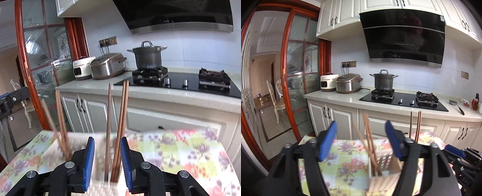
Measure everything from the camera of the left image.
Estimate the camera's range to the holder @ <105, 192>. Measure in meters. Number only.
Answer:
0.186
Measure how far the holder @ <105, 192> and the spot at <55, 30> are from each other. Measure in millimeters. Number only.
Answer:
1711
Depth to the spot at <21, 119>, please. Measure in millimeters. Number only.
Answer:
2753
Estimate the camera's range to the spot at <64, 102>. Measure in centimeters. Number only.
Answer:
126.5
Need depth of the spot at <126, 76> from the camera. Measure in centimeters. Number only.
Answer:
107.3
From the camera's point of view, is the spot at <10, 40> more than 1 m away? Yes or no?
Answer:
yes
